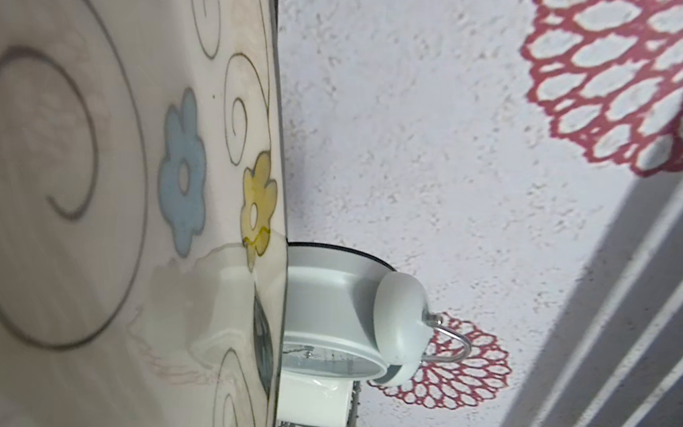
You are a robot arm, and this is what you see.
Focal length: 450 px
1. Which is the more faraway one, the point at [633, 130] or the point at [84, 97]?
the point at [633, 130]
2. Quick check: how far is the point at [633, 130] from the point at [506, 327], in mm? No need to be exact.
around 195 mm
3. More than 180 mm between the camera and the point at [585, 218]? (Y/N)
Y
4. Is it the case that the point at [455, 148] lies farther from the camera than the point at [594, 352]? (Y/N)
N
